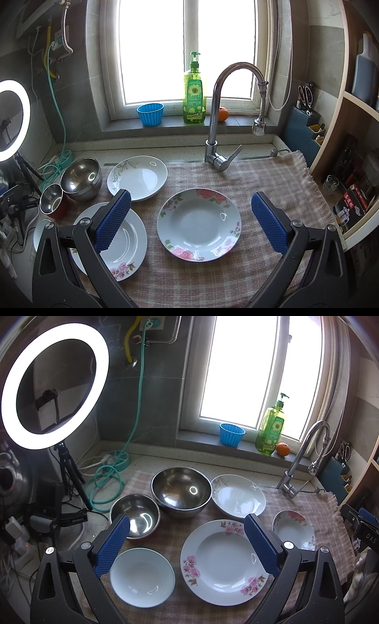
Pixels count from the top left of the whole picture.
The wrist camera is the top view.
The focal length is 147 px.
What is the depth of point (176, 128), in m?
0.58
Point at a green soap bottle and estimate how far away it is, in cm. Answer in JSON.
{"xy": [193, 94], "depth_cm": 51.3}
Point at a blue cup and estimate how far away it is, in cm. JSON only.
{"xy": [150, 114], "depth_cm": 53.5}
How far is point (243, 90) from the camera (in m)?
0.69
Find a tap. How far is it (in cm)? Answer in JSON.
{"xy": [210, 150], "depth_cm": 45.3}
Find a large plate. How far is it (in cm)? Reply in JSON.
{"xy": [123, 239], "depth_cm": 25.6}
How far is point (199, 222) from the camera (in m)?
0.31
